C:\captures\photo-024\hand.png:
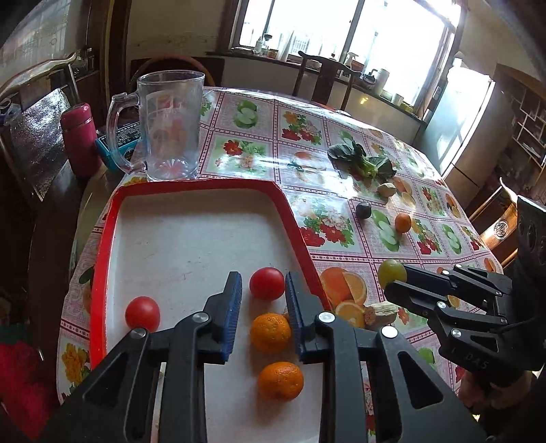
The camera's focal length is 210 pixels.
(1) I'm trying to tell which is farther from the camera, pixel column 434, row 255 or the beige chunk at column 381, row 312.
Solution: pixel column 434, row 255
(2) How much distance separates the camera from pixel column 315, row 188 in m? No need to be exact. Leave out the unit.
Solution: 0.33
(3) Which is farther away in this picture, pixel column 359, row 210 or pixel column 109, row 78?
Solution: pixel column 109, row 78
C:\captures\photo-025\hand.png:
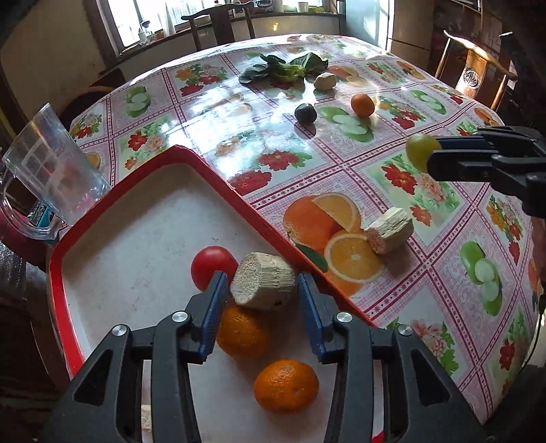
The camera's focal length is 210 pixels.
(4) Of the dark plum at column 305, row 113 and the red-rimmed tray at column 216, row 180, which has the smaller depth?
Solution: red-rimmed tray
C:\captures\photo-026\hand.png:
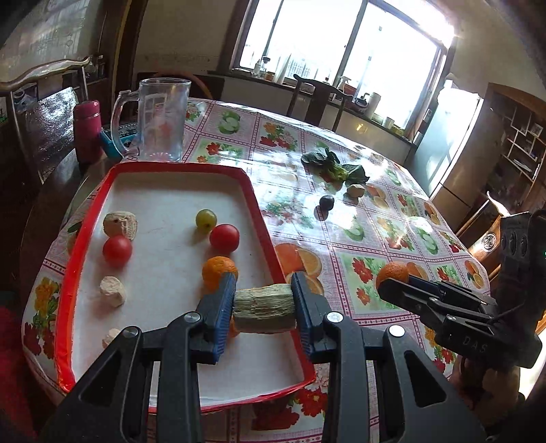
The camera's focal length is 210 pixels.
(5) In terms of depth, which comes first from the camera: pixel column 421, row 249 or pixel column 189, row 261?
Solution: pixel column 189, row 261
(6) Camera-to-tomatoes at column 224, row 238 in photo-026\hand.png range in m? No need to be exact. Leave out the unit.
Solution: 0.22
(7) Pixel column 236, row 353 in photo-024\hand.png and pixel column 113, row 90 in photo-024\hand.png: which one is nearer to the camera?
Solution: pixel column 236, row 353 in photo-024\hand.png
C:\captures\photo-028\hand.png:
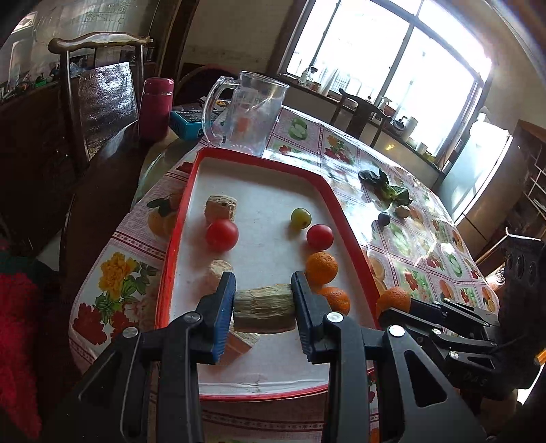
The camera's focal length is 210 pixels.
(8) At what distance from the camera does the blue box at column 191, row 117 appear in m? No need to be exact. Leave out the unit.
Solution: 0.35
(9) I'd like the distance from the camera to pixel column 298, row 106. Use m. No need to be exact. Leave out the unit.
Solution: 1.47
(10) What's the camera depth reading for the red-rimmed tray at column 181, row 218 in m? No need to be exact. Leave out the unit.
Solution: 0.19
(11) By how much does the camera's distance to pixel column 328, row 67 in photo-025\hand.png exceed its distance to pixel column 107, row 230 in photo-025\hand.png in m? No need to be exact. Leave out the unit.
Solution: 0.14
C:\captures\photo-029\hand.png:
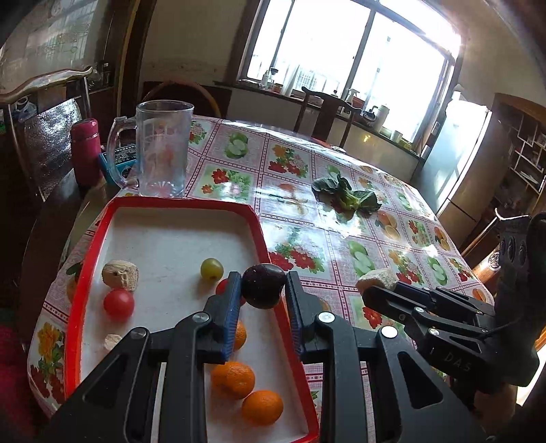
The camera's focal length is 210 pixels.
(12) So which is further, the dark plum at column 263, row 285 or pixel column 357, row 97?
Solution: pixel column 357, row 97
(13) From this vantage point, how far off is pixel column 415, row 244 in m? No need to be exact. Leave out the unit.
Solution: 0.42
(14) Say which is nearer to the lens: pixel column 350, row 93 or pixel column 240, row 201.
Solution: pixel column 240, row 201
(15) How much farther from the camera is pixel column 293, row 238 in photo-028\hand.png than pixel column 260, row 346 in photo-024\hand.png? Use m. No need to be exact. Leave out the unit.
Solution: 0.10
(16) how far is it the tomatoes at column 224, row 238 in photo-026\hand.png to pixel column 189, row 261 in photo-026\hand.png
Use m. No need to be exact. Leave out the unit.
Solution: 0.05
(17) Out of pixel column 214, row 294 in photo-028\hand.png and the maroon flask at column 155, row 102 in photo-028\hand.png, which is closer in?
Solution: pixel column 214, row 294 in photo-028\hand.png
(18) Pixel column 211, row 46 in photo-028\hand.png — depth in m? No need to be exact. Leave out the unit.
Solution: 1.23
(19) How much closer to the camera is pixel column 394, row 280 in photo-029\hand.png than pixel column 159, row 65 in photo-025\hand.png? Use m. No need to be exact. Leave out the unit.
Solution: 0.86
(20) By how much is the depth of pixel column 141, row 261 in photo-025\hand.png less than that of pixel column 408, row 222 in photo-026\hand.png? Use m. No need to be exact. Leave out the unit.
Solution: 0.27
